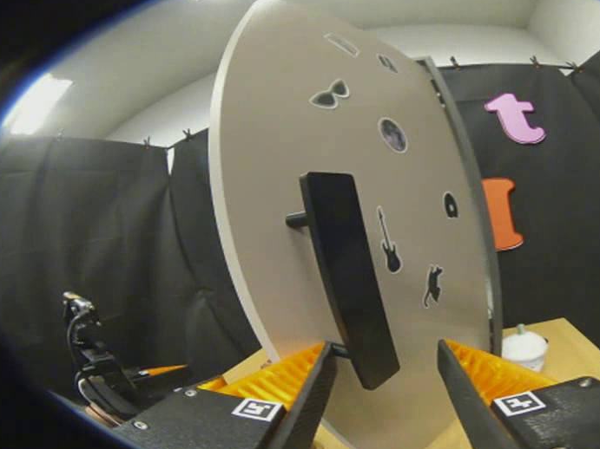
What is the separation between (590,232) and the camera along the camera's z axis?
607 millimetres

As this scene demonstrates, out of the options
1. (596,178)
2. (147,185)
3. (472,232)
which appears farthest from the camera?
(147,185)

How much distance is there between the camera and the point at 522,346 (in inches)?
17.89

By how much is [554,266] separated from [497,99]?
0.821 meters

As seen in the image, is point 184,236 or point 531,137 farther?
point 184,236

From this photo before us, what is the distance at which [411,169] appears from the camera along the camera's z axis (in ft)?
0.917

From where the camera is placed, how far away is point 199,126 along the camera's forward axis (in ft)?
6.211

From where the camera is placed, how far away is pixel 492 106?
0.815 meters

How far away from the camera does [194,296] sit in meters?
1.350

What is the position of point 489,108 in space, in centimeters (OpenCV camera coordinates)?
(71.6, -56.1, 82.7)

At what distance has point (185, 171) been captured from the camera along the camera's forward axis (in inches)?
54.86

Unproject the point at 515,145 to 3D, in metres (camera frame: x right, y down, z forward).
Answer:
(0.795, -0.375, 0.780)

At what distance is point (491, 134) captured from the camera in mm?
827

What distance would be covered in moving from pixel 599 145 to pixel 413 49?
1.399 m

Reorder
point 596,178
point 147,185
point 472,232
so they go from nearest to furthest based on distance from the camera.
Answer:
point 472,232
point 596,178
point 147,185

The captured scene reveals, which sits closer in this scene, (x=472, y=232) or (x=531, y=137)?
(x=472, y=232)

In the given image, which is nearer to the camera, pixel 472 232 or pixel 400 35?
pixel 472 232

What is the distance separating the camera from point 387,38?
4.978 feet

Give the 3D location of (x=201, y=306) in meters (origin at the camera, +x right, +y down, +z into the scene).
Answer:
(-0.552, 0.473, 1.362)

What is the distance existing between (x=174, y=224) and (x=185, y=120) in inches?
46.58

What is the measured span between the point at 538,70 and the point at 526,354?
1.330 m

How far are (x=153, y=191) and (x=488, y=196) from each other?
4.966 ft

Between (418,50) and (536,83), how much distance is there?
3.216ft
